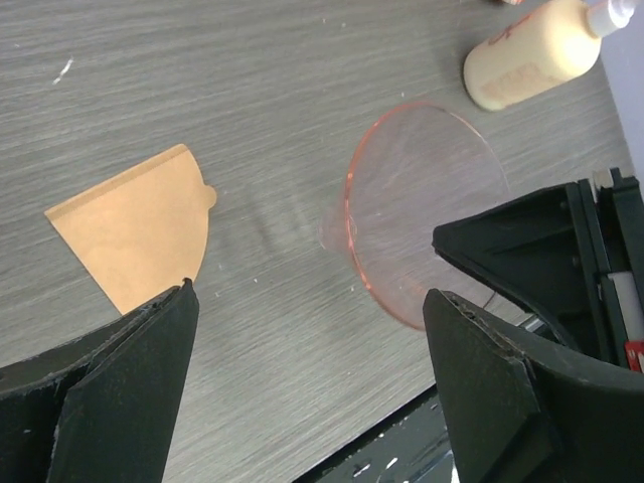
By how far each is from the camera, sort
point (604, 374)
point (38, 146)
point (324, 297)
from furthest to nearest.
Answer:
1. point (324, 297)
2. point (38, 146)
3. point (604, 374)

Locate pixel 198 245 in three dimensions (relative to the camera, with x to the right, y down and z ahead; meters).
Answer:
(-0.099, 0.003, 0.351)

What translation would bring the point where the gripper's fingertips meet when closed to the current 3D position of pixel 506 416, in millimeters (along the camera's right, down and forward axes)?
(40, 16, -63)

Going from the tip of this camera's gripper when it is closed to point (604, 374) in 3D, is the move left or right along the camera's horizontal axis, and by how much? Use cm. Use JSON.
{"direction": "right", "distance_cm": 5.0}

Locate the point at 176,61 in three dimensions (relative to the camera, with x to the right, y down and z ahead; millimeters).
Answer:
(-120, -148, 357)

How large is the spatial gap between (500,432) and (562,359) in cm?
2.0

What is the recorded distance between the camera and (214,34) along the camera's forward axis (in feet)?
1.223

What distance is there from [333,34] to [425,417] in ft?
1.286

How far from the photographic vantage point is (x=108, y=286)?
321mm

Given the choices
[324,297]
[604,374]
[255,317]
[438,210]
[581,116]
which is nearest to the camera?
[604,374]

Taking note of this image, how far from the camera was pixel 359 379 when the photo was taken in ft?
1.342

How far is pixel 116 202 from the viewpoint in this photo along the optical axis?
1.074 ft

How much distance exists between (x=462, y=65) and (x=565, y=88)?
0.611ft

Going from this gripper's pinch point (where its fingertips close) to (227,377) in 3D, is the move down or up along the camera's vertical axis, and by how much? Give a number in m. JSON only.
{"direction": "down", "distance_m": 0.093}

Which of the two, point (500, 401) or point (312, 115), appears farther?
point (312, 115)

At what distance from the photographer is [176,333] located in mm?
125

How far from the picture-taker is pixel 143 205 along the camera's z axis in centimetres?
33.6

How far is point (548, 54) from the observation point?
1.330 ft

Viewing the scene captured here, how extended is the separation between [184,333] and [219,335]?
0.232 metres

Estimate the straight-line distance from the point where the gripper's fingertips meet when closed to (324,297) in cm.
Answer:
25.2

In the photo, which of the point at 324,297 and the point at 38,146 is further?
the point at 324,297

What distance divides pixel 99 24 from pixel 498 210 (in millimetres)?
323

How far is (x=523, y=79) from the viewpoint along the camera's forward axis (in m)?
0.438

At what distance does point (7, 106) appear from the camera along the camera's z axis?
0.303 m

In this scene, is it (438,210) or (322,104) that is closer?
(438,210)

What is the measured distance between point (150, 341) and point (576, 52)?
0.455 m

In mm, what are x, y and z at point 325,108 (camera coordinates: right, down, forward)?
(3, -127, 416)
